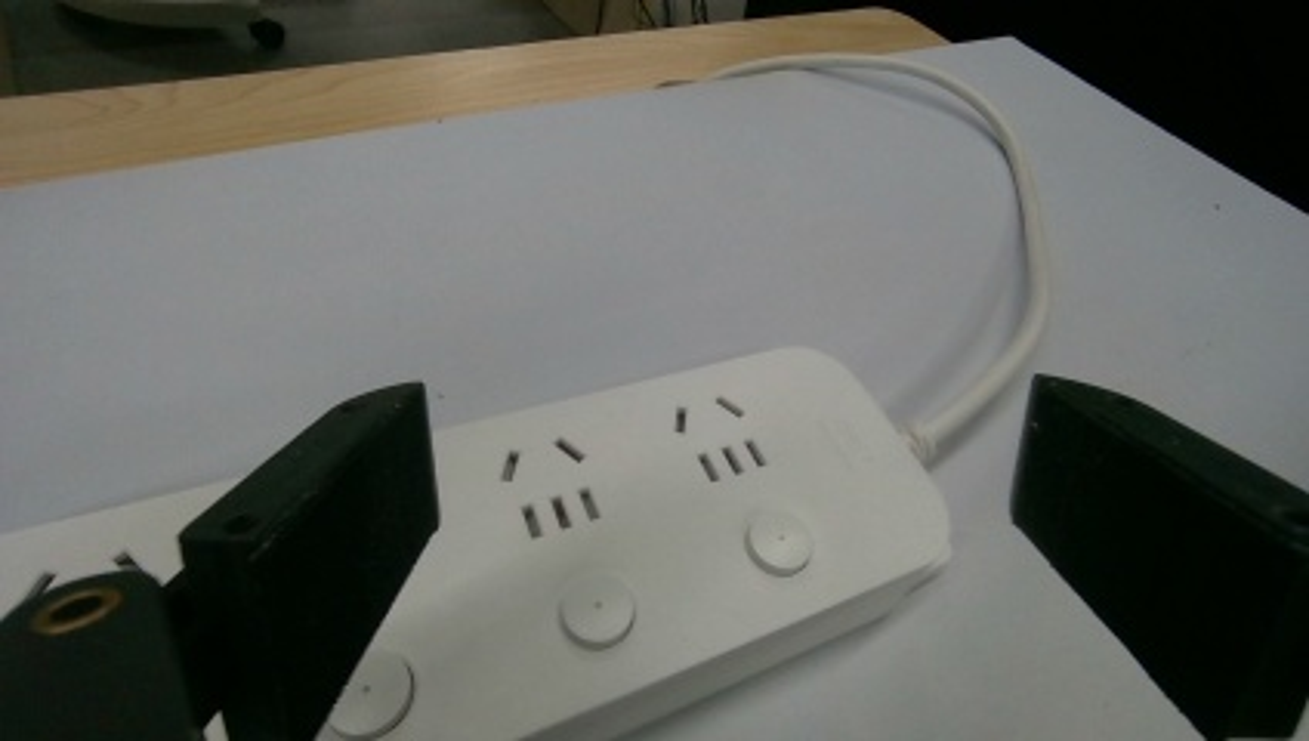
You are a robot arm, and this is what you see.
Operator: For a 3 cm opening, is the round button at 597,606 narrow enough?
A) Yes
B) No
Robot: A) Yes
